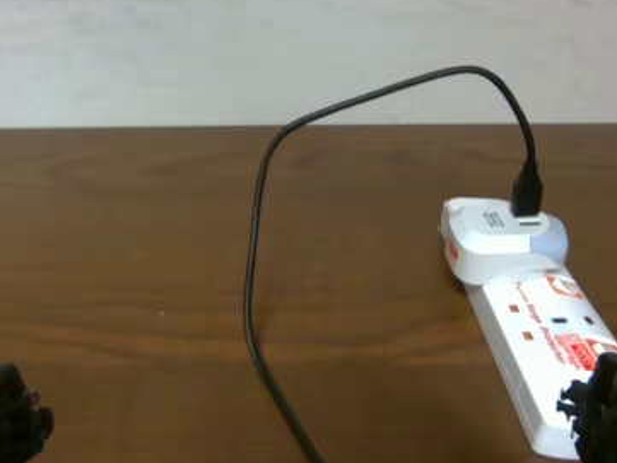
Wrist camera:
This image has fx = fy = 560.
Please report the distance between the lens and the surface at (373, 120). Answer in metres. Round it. 0.61 metres.
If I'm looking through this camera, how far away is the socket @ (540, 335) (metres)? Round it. 0.30 metres.
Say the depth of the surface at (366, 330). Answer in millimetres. 339 millimetres.
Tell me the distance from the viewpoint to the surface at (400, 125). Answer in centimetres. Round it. 60 centimetres.
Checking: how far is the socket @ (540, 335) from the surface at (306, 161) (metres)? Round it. 0.28 metres.
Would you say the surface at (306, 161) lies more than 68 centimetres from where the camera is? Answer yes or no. No.
